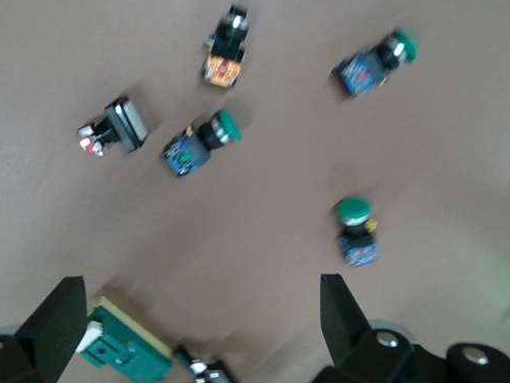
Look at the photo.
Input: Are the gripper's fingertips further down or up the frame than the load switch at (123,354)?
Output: In the frame, the gripper's fingertips appear further up.
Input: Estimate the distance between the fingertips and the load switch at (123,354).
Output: Looks like 361 mm.
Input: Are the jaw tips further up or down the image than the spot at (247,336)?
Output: The jaw tips are further up in the image.
